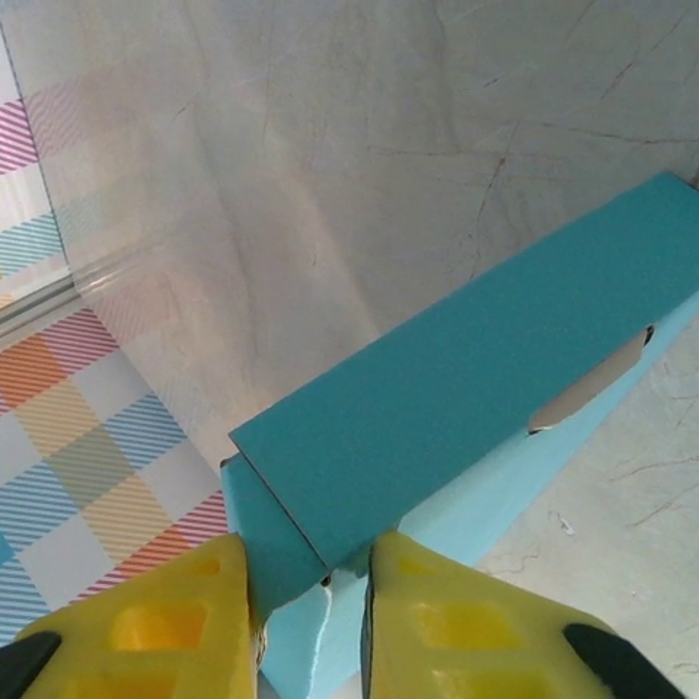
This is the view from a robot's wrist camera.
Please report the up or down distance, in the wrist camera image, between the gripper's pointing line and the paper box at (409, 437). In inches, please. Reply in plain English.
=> Shift 0.6 inches up to line up.
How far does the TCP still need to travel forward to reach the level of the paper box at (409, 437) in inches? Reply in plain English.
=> Something like 0.6 inches.
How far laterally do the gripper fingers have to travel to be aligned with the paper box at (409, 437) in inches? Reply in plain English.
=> Estimate: 0.7 inches to the right.
